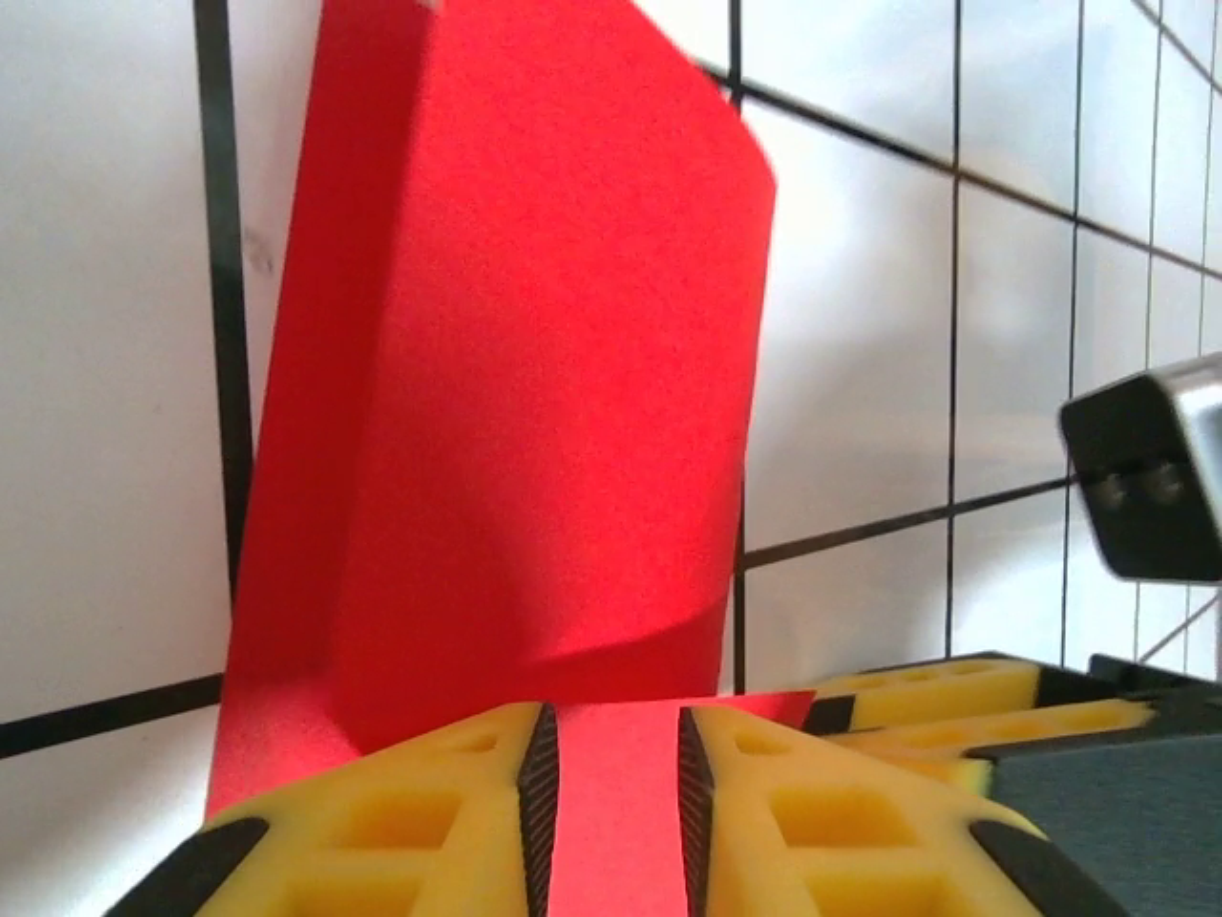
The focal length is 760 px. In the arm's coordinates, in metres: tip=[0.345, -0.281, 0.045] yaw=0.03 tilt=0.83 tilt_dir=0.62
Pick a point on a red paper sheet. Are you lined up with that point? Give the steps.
Red paper sheet: pixel (499, 472)
Where the gripper would land if lowered vertically: (490, 682)
Offset right in the picture ≈ 0.001 m
Offset up in the picture ≈ 0.032 m
Picture right, in the arm's axes = (cos(yaw), sin(yaw)) = (cos(0.03), sin(0.03)) = (1.000, 0.030)
Picture up, in the arm's axes = (-sin(yaw), cos(yaw)) = (-0.030, 1.000)
Move = offset right × picture right + offset up × picture up = 0.001 × (1.000, 0.030) + 0.032 × (-0.030, 1.000) = (0.000, 0.032) m
Goal = tip + move = (0.345, -0.281) + (0.000, 0.032) = (0.345, -0.249) m
Distance to move = √(0.000² + 0.032²) = 0.032 m
Lined up (within 0.02 m)? 0.032 ≥ 0.02, so no
